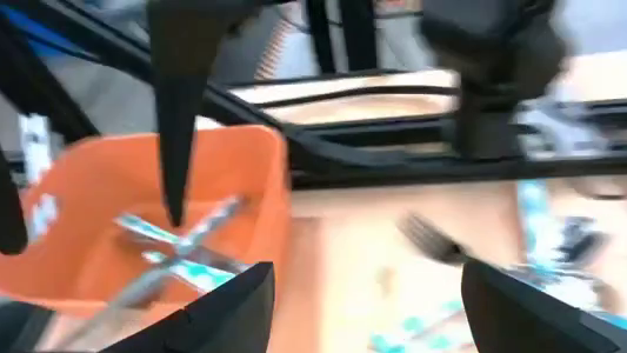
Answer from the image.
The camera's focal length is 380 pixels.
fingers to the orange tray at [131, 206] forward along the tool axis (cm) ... 22.9
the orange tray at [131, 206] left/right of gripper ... left
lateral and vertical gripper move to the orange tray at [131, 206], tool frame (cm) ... left: 19.6; down: 6.0
